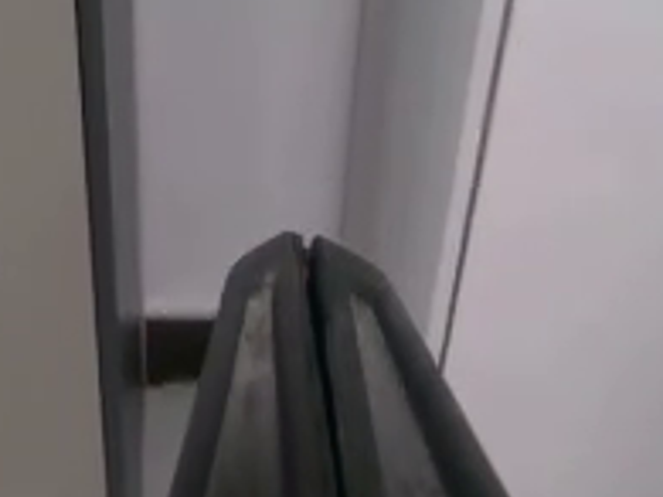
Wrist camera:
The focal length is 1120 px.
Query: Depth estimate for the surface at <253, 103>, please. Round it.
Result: about 76 centimeters
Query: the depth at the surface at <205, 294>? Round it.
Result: about 84 centimeters
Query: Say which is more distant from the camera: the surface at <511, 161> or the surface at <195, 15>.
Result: the surface at <195, 15>
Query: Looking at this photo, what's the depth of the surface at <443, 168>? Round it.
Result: about 52 centimeters
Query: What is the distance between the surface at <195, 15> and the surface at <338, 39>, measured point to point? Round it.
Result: about 9 centimeters
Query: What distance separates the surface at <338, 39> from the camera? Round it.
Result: about 74 centimeters
